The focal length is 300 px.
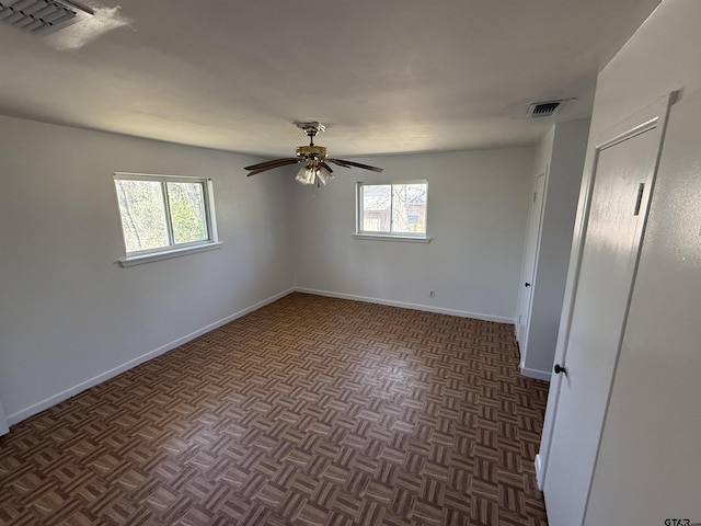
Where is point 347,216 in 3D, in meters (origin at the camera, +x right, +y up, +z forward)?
(-0.05, 0.77, 5.04)

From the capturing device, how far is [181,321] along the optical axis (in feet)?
12.3

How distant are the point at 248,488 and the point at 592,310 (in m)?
2.18

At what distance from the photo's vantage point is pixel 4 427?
234 cm

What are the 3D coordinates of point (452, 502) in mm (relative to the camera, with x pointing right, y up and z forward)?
(615, -1437, 1819)

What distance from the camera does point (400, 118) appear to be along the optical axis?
2.23 m

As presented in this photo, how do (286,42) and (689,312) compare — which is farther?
(286,42)

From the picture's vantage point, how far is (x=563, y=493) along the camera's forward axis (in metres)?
1.48

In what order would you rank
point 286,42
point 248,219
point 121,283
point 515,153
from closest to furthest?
point 286,42, point 121,283, point 515,153, point 248,219

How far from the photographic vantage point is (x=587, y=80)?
1.54 meters

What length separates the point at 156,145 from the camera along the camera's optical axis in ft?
10.6

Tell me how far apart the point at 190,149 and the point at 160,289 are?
1.68m

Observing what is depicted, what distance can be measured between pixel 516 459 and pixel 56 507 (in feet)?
9.58

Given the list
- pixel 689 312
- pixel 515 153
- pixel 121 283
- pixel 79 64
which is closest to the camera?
pixel 689 312

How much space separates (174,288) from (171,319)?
37 cm

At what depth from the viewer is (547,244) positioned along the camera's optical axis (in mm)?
2742

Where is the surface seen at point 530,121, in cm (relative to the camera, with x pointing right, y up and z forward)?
(139, 109, 234)

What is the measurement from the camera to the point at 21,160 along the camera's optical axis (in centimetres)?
236

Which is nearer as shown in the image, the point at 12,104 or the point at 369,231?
the point at 12,104

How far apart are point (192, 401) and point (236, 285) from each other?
2.04 metres

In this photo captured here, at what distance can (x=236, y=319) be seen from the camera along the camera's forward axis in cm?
453

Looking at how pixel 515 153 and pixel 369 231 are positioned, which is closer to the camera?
pixel 515 153

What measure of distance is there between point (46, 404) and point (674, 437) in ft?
13.1
